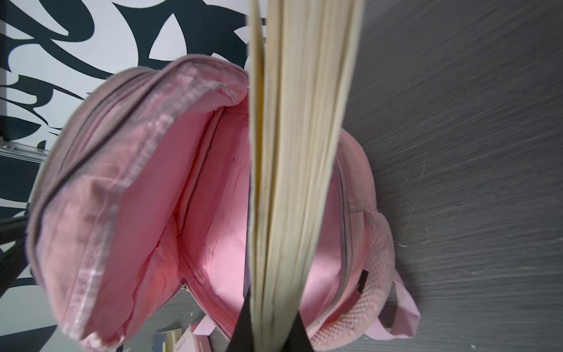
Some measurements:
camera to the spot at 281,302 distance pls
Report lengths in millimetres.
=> ~63 mm.
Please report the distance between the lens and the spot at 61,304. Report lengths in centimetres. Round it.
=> ~11 cm.
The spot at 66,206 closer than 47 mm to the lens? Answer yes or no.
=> No.
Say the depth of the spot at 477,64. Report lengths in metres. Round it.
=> ~0.19 m.
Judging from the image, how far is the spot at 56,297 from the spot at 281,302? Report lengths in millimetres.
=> ~129 mm.
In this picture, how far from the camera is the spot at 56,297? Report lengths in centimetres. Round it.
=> ~11 cm.
